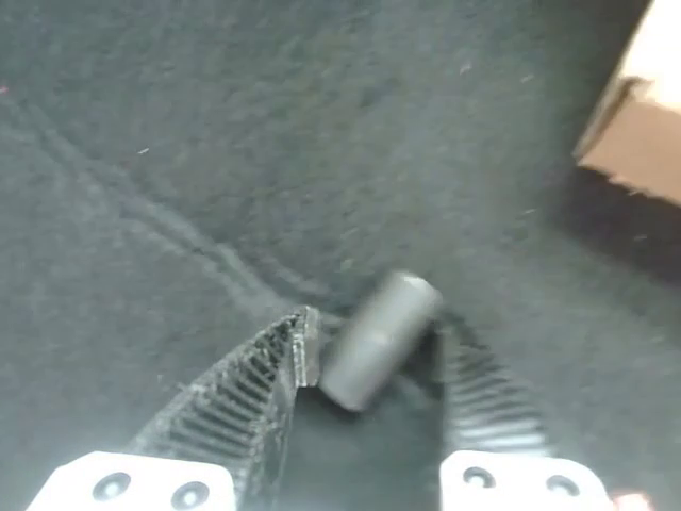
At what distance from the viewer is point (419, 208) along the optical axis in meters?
0.143

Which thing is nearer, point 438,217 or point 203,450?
point 203,450

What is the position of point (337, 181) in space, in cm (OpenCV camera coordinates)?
(0.0, -2.1, 15.0)

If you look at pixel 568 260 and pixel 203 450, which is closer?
pixel 203 450

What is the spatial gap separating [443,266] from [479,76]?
0.194 ft

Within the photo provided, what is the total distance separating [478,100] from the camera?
145 mm

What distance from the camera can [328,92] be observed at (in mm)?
156

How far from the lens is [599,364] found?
12.4 centimetres

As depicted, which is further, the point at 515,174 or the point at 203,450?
the point at 515,174

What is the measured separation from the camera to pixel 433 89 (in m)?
0.149

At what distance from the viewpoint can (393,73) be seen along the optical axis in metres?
0.153

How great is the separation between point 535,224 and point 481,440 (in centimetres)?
7.0

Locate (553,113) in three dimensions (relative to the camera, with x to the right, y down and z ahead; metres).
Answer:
(0.062, -0.039, 0.139)

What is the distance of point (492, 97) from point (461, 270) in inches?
2.09

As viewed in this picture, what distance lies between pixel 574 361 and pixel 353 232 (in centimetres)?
6.9

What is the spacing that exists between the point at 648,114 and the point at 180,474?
0.115 m

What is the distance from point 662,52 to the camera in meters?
0.098

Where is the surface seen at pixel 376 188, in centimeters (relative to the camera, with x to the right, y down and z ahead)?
(1.2, -1.8, 14.7)

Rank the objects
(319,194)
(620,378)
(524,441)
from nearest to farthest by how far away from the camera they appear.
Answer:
(524,441) → (620,378) → (319,194)

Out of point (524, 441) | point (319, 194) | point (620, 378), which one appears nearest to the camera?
point (524, 441)

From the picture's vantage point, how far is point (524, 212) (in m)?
0.136

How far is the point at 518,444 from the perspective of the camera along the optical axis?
0.085 metres

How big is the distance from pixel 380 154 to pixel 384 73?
0.088ft
